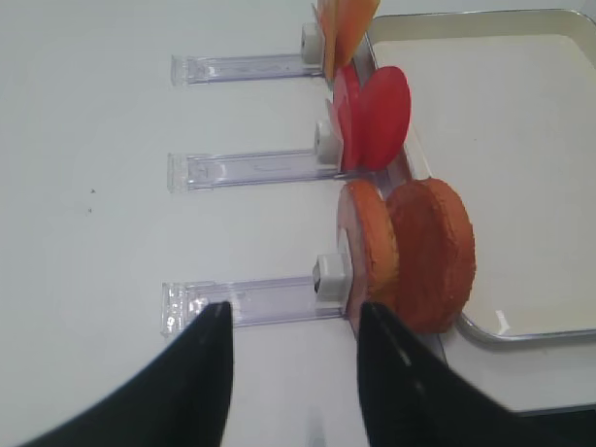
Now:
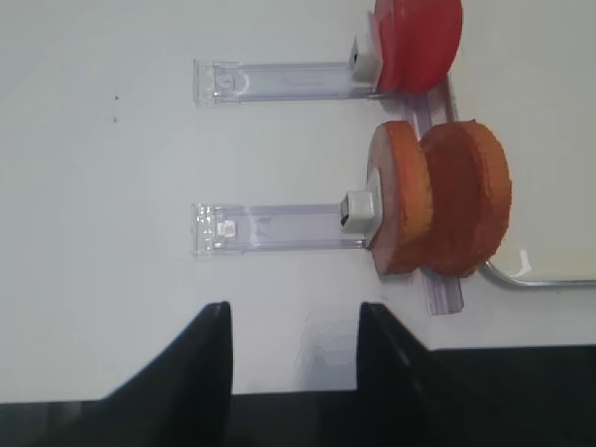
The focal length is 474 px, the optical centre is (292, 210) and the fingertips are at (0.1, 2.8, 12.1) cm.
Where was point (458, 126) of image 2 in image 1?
[416, 182]
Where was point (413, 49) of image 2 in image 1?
[369, 125]
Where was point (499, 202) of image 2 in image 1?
[463, 244]
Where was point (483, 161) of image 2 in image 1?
[441, 207]
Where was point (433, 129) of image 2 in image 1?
[394, 191]
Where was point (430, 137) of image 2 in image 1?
[392, 199]
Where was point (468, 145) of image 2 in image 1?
[426, 195]
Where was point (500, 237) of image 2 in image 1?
[470, 280]
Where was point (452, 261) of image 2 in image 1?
[428, 314]
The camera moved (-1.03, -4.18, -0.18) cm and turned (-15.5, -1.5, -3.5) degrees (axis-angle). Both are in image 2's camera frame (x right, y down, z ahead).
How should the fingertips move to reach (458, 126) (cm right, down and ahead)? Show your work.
In image 1: (416, 182)
Lens distortion: small
Without the rotation = (416, 182) rotated by (15.5, 1.5, 3.5) degrees = (442, 56)
Disparity in y = 56 - 126 = -70 px
Pixels from centre = 56 - 210 = -154 px
Depth = (focal length × move down - pixels from centre × move ahead) / disparity = (474 × (-4.18) - (-154) × (-0.18)) / (-70) = (-1981.32 - 27.72) / (-70) = -2009.04 / (-70) = 28.7 cm
Right of the camera = (x - centre x) × depth / focal length = (458 - 292) × 28.7 / 474 = 10.1 cm
Down from the camera = (y - centre y) × depth / focal length = (126 - 210) × 28.7 / 474 = -5.1 cm
Offset = (right, down, depth) - fingertips = (10.1, -5.1, 28.7) - (0.1, 2.8, 12.1) = (10.0, -7.9, 16.6) cm
Between the fingers? no
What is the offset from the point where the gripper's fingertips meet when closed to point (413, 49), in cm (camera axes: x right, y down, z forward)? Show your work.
In image 1: (369, 125)
Lens distortion: small
Without the rotation = (369, 125) rotated by (15.5, 1.5, 3.5) degrees = (399, -13)
Disparity in y = -13 - 49 = -62 px
Pixels from centre = -13 - 210 = -223 px
Depth = (focal length × move down - pixels from centre × move ahead) / disparity = (474 × (-4.18) - (-223) × (-0.18)) / (-62) = (-1981.32 - 40.14) / (-62) = -2021.46 / (-62) = 32.6 cm
Right of the camera = (x - centre x) × depth / focal length = (413 - 292) × 32.6 / 474 = 8.3 cm
Down from the camera = (y - centre y) × depth / focal length = (49 - 210) × 32.6 / 474 = -11.1 cm
Offset = (right, down, depth) - fingertips = (8.3, -11.1, 32.6) - (0.1, 2.8, 12.1) = (8.2, -13.9, 20.5) cm
Between the fingers? no
